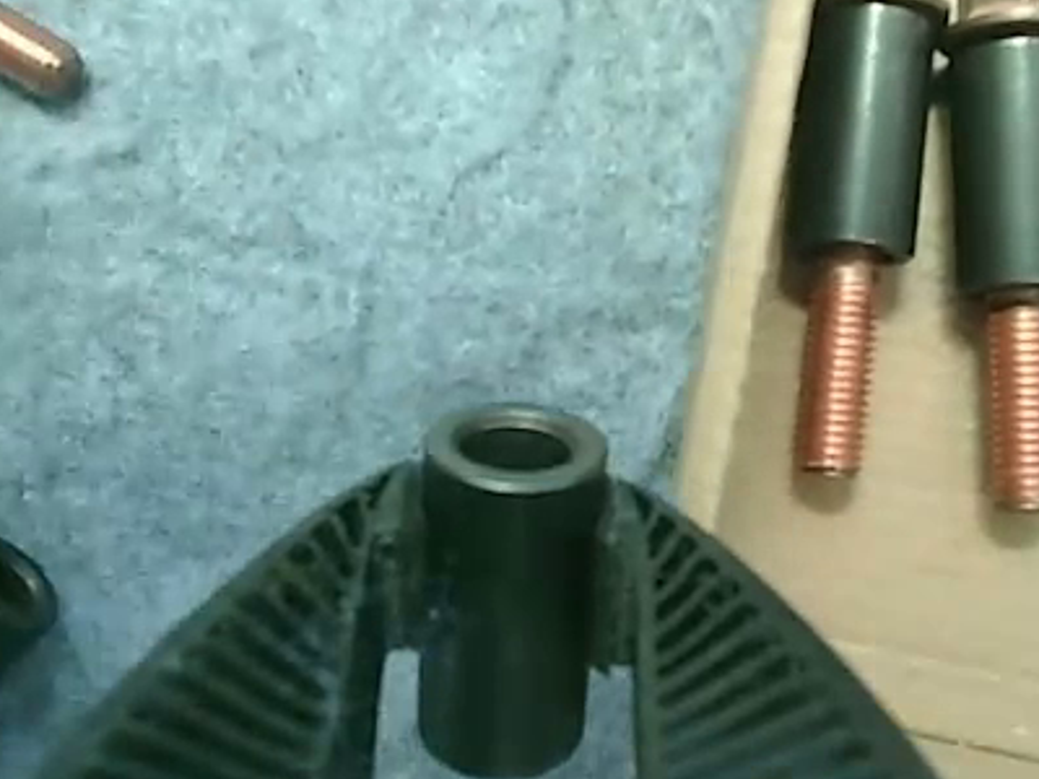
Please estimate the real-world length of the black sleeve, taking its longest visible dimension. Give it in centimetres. 3.8 cm.
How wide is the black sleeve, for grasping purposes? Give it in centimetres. 1.8 cm.
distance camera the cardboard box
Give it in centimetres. 12.6 cm.
